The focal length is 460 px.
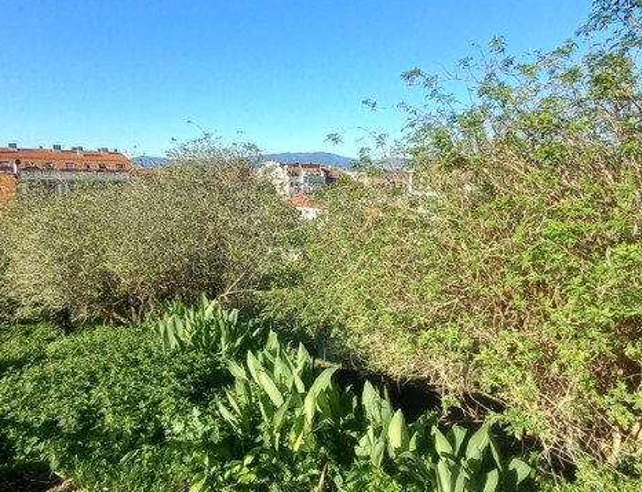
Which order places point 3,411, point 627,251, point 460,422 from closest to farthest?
point 627,251 < point 3,411 < point 460,422

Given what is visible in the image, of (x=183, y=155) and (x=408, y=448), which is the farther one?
(x=183, y=155)

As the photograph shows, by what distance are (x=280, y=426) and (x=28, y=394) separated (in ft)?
8.26

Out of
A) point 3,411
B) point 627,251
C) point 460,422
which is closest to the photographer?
point 627,251

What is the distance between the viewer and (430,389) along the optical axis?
611cm

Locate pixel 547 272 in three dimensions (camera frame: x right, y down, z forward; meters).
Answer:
(1.69, 0.20, 3.58)

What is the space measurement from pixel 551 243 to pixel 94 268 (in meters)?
6.91

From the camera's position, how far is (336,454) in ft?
11.6

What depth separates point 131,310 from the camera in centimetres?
835

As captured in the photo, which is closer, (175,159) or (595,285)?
(595,285)

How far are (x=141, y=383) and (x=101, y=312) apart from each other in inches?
174

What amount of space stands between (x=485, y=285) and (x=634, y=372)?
4.42ft

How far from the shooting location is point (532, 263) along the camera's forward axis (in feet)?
11.8

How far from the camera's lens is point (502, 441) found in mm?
5160

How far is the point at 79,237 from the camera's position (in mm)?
7503

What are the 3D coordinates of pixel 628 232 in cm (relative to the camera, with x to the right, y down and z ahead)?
(210, -10, 331)

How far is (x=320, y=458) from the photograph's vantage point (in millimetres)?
3301

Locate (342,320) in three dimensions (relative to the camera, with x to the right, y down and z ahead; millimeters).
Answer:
(242, 888, 5497)

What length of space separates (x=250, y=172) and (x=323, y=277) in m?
3.04

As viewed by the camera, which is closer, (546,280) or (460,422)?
(546,280)

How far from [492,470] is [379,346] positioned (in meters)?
2.18

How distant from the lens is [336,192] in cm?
627

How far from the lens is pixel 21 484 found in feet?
9.65
